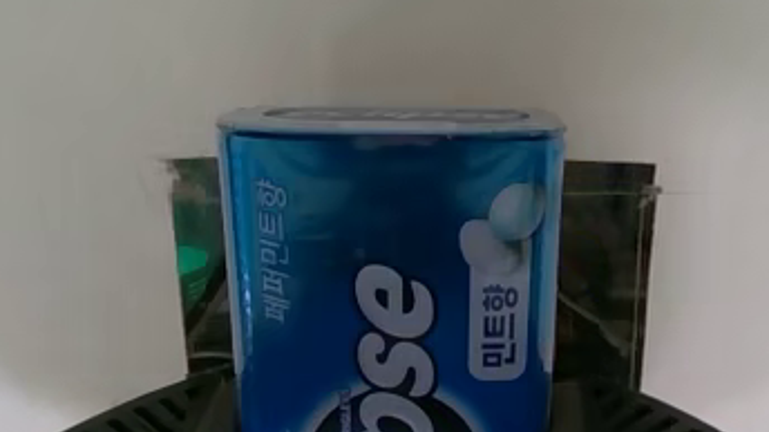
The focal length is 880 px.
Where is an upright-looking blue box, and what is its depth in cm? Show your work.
Location: (394, 236)
Opposite edges: (240, 397), (548, 397)
Size in pixels = 548 - 240 = 308 px
Real size ≈ 3.8 cm
Distance from the camera = focal length × real size / size in pixels = 880 × 3.8 / 308 = 10.9 cm
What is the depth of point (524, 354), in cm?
10.6
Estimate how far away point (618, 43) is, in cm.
12.1
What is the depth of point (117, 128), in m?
0.12
